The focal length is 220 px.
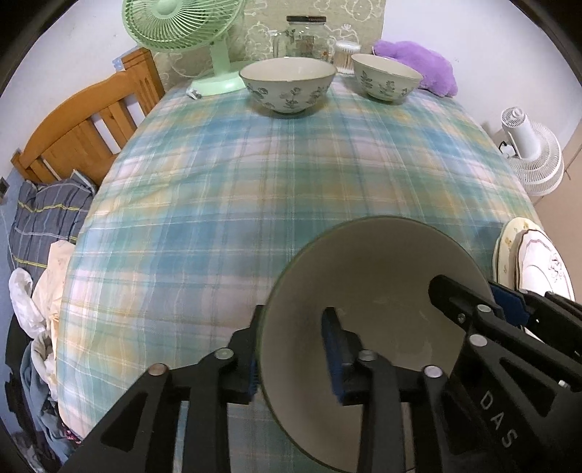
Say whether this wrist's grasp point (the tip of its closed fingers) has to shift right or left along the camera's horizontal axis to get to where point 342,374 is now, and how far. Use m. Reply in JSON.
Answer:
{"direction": "right", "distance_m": 0.018}

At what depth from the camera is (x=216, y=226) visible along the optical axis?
187 mm

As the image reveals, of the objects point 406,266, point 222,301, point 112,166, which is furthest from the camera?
point 112,166

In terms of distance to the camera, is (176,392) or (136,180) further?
(136,180)

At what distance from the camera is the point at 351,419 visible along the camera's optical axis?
0.10m

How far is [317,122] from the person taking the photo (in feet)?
0.84

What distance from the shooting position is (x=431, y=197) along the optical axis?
0.661ft

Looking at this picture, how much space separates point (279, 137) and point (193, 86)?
276 mm

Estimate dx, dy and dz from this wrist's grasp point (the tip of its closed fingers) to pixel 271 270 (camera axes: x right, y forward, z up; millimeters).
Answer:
(-16, 39, 22)

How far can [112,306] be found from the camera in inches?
6.04

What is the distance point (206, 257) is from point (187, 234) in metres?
0.03

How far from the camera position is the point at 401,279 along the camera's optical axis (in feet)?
0.40

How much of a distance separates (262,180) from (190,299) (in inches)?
5.07

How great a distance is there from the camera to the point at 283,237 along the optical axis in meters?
0.18

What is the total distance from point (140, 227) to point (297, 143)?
0.19 m

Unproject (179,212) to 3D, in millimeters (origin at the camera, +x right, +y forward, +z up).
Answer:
(-110, 195, 40)

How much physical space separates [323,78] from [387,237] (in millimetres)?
206

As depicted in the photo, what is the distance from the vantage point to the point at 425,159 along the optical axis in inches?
9.01

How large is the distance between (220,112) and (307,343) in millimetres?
330

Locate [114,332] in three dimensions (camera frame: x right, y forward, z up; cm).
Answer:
(-16.1, 14.4, -7.0)

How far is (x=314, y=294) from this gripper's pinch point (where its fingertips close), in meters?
0.03

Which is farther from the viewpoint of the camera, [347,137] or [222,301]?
[347,137]

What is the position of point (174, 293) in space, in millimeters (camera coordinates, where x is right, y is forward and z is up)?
(-97, 161, -32)

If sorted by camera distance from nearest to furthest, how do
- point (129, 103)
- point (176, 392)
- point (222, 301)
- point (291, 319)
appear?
1. point (176, 392)
2. point (291, 319)
3. point (222, 301)
4. point (129, 103)

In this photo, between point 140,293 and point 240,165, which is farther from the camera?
point 240,165

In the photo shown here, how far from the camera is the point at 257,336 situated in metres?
0.09

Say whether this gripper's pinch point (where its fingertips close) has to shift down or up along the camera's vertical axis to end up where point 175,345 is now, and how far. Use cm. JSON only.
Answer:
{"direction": "down", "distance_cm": 3.5}
